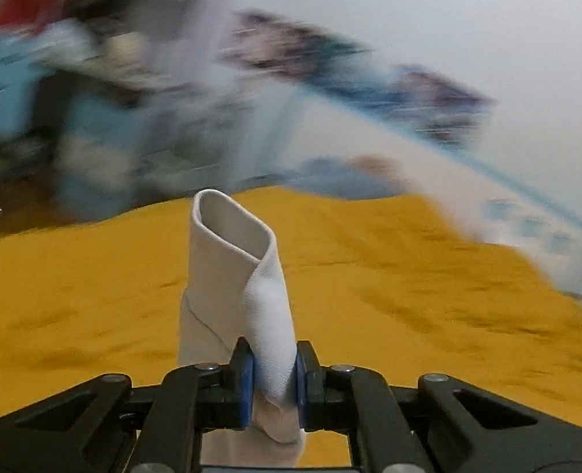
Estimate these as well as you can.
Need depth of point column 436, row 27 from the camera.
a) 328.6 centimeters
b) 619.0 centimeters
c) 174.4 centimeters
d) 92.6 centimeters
c) 174.4 centimeters
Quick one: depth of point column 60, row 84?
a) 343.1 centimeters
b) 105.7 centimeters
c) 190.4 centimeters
c) 190.4 centimeters
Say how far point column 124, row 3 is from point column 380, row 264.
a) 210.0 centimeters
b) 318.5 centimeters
a) 210.0 centimeters
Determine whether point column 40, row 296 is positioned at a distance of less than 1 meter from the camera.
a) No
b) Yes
b) Yes
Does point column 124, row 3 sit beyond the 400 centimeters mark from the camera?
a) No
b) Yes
a) No
